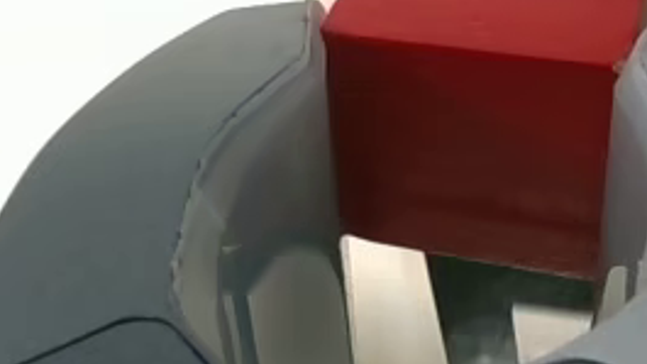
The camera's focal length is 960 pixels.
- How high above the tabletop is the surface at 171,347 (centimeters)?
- 9.8 centimetres
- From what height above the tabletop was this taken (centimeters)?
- 13.3 centimetres
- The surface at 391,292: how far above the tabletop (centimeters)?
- 0.0 centimetres
